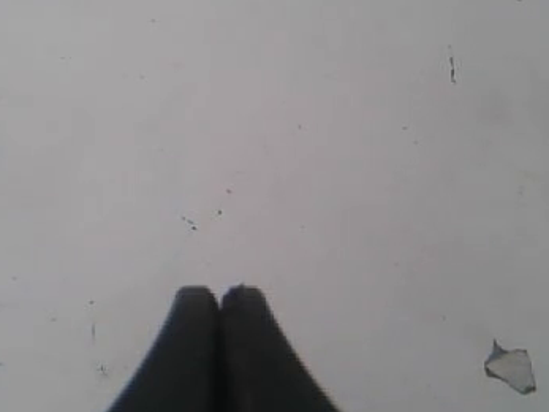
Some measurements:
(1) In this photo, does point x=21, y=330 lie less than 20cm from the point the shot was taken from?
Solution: No.
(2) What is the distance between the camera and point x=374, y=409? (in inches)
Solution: About 11.2in.
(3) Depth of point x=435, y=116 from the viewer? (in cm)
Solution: About 42.6cm.
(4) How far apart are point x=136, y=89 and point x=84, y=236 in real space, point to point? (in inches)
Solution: About 3.9in.
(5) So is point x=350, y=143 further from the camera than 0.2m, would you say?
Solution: Yes.
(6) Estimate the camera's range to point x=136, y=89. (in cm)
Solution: About 36.9cm.
